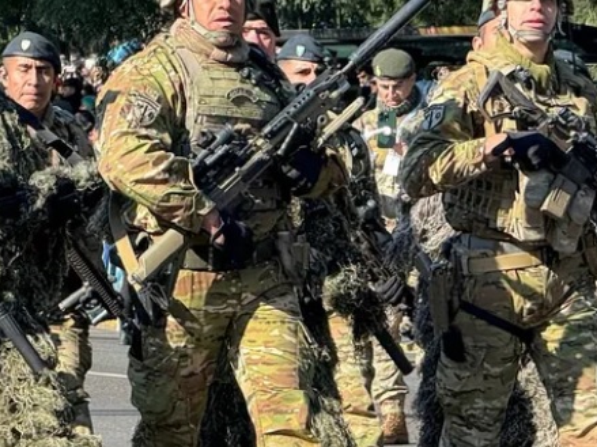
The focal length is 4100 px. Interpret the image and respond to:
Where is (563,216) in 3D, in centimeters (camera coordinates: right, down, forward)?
(93, -2, 1445)

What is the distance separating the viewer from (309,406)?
13865mm

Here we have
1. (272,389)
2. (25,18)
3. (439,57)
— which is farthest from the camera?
(25,18)

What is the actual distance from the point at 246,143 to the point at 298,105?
285mm

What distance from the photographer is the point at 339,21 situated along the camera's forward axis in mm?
43764

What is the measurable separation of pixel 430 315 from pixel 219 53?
2.07 meters

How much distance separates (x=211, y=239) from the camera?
13936mm

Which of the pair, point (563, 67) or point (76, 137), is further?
point (76, 137)

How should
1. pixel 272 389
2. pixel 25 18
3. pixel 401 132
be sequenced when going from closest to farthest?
pixel 272 389
pixel 401 132
pixel 25 18

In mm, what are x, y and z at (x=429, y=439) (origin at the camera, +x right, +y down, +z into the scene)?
(506, 838, 15881)

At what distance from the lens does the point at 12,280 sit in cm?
1627

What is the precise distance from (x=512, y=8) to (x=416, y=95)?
32.8ft

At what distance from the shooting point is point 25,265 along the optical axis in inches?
649

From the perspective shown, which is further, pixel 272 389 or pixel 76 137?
pixel 76 137

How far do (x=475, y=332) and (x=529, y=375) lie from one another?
1387 mm

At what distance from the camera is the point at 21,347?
14201 millimetres

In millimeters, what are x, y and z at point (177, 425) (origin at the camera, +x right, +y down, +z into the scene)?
(-431, 722, 14603)

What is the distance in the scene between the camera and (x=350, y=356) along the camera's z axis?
56.4ft

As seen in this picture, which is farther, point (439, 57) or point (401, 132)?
point (439, 57)

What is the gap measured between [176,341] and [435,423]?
1.89 meters

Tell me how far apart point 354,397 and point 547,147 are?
2.73 metres

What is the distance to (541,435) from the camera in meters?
15.9

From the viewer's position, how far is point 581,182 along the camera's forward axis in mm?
14558
